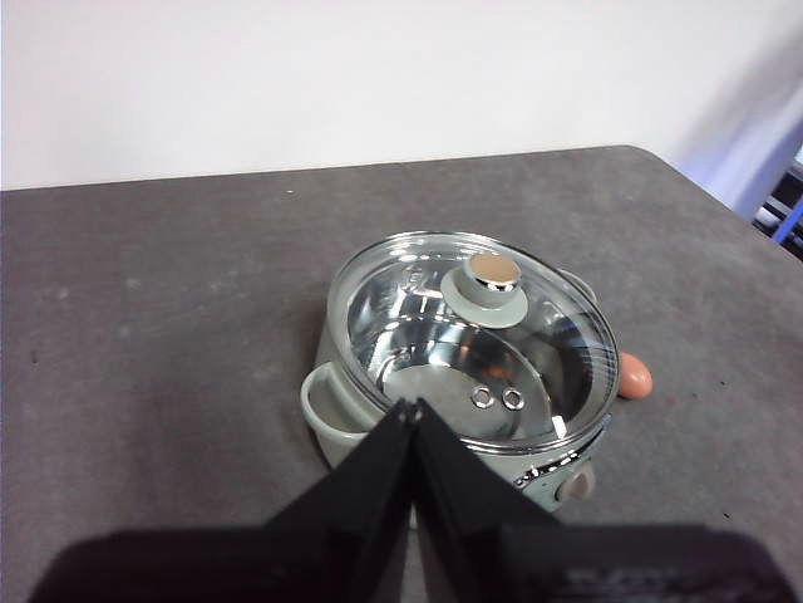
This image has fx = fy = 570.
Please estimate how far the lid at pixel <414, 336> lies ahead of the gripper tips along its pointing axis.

~390 mm

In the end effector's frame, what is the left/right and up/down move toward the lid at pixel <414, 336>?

4 mm to the right; 152 mm down

